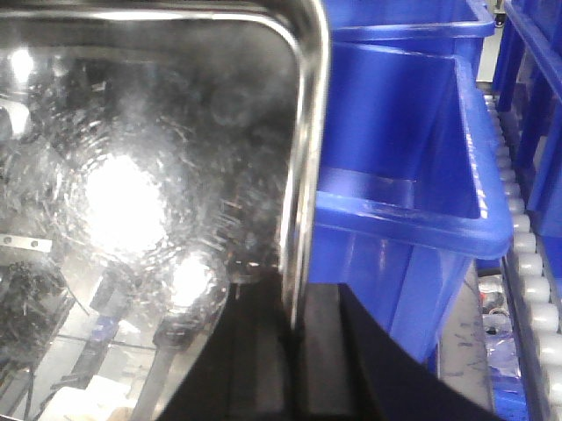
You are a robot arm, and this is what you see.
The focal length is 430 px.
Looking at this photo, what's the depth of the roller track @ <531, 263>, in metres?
0.472

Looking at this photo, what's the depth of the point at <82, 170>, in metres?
0.169

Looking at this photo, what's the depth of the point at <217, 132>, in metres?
0.163

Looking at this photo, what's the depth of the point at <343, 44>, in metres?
0.552

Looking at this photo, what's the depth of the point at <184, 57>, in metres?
0.162

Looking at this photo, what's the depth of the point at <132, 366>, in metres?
0.172

